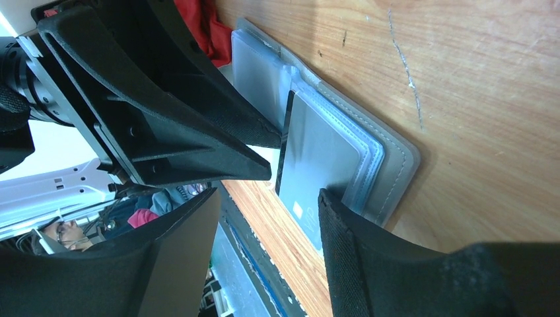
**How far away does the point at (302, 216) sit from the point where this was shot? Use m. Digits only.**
0.182

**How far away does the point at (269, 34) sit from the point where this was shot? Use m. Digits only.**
0.172

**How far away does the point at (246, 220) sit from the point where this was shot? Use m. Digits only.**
0.357

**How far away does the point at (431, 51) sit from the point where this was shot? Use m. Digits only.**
0.089

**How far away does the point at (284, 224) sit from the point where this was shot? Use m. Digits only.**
0.243

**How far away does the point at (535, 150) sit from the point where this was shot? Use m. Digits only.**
0.072

